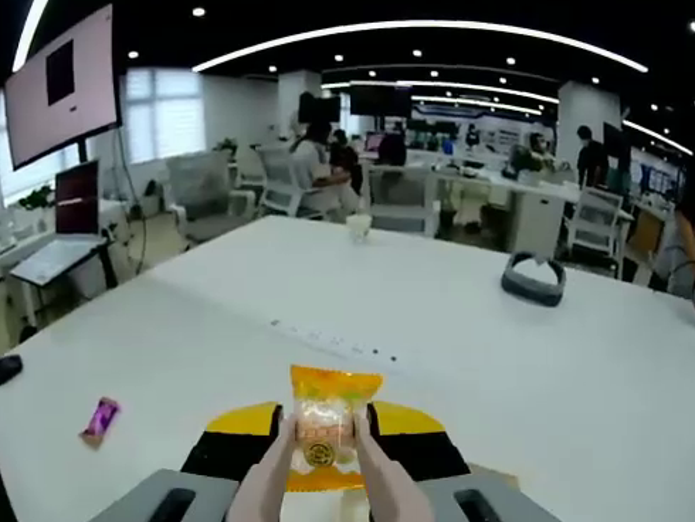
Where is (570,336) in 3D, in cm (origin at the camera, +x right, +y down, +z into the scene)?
(46.9, 15.4, 48.7)

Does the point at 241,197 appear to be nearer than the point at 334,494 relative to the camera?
No

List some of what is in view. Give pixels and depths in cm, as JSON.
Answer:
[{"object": "cup", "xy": [359, 226], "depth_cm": 89.3}, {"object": "purple wrapped candy", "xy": [101, 419], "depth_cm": 27.2}, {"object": "white table", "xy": [505, 368], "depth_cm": 43.3}, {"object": "orange packaged pastry", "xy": [321, 427], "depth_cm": 11.9}]

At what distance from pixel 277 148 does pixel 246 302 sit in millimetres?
1795

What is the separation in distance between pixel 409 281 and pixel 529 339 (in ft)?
1.032

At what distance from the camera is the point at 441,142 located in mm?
5326

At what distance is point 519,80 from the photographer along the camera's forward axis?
4.443 m

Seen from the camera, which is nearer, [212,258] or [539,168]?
[212,258]

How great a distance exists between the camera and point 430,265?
0.791 metres

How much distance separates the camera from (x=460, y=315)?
578mm

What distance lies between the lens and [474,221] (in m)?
3.567

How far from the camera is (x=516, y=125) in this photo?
4.712 meters

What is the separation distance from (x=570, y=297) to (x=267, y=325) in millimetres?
743

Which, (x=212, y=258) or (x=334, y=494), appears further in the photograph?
(x=212, y=258)

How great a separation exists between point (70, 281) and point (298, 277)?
2.221m

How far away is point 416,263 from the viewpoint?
804 mm

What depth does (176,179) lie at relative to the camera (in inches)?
79.68

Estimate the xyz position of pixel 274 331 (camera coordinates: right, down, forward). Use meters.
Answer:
(-0.132, 0.128, 0.528)
